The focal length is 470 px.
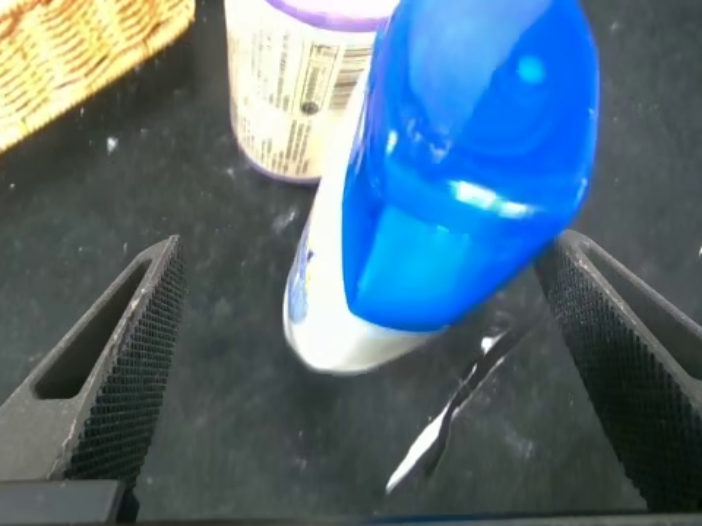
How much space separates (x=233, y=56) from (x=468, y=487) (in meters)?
0.202

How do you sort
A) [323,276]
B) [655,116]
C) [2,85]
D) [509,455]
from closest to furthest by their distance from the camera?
1. [323,276]
2. [2,85]
3. [509,455]
4. [655,116]

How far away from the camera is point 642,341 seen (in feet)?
0.281

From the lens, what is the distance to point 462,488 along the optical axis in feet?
0.694

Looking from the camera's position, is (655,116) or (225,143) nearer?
(225,143)

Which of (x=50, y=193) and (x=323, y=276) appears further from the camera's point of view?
(x=50, y=193)

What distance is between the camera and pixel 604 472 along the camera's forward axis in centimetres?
22.7

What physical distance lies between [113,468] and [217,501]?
0.424ft

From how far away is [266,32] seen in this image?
13.5 centimetres

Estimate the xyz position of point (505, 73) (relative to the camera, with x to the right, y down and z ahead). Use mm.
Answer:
(20, -25, 63)

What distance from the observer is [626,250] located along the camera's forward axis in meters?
0.259

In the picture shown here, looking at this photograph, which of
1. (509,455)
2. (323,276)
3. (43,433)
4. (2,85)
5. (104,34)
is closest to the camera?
(43,433)

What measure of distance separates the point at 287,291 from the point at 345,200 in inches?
4.61

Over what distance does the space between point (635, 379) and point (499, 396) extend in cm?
14.4

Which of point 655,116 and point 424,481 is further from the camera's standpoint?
point 655,116

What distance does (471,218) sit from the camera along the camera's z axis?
0.062 meters

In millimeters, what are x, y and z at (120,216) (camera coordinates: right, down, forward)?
(-104, -21, 207)

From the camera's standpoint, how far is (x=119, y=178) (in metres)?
0.211

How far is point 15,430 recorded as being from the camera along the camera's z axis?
6.7 cm

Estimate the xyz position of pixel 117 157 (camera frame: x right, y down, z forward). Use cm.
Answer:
(-10.9, -5.0, 21.3)

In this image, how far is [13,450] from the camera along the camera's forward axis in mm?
64

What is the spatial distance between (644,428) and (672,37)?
1.020 ft

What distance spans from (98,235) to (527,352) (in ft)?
0.678
